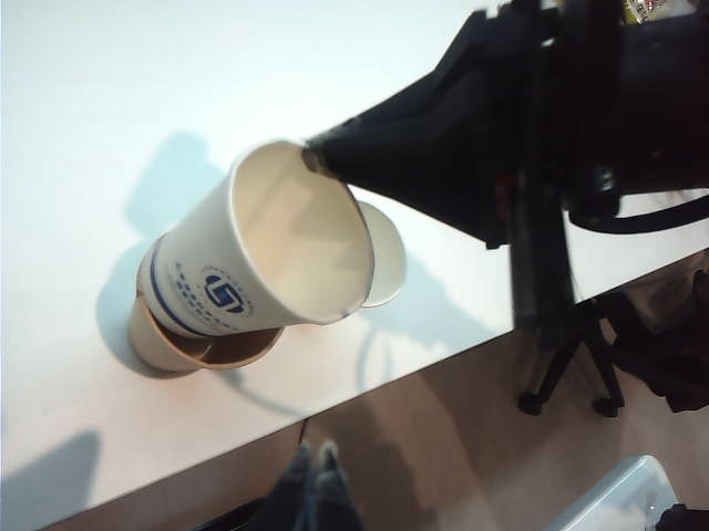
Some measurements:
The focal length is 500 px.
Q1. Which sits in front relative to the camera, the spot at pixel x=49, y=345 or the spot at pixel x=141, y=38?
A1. spot at pixel x=49, y=345

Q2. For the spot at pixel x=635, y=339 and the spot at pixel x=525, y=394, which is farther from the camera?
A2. spot at pixel x=525, y=394

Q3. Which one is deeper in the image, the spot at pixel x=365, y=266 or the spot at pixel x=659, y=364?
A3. spot at pixel x=659, y=364

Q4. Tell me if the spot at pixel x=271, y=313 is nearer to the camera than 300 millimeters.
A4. yes

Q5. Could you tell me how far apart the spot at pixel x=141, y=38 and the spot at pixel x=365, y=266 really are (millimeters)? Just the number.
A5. 287

